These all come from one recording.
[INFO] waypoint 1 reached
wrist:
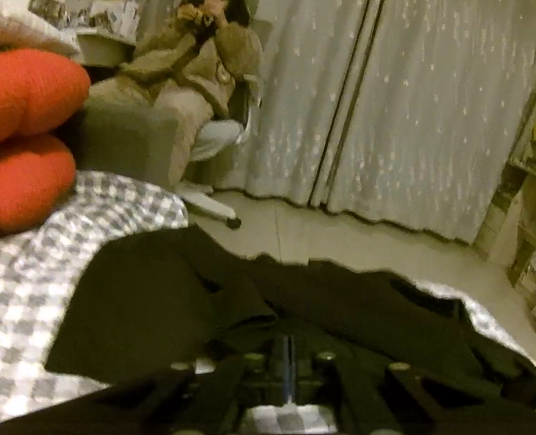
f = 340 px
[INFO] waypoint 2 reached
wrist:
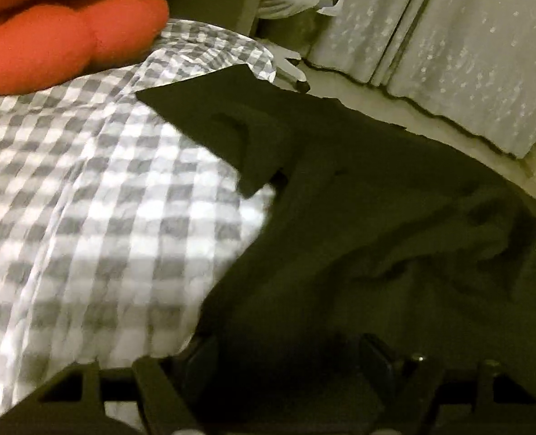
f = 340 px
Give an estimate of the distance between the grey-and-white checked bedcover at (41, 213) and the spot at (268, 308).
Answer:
about 16.5 cm
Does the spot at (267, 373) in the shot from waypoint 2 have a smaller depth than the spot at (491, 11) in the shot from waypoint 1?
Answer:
yes
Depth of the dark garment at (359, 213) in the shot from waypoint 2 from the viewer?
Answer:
about 24.9 cm
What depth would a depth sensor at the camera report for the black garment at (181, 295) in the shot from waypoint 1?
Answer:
about 27.5 cm
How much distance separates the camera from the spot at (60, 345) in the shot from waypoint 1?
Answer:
about 19.2 cm
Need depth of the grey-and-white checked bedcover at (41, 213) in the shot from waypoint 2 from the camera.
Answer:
about 19.5 cm
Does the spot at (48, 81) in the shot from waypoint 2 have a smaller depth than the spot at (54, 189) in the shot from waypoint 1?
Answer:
yes
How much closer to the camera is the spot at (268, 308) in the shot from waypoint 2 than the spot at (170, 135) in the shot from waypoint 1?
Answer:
45.4 cm
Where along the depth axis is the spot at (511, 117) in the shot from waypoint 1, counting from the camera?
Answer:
about 167.8 cm
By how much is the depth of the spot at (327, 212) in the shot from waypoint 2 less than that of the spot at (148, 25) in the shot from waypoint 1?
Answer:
127.5 cm
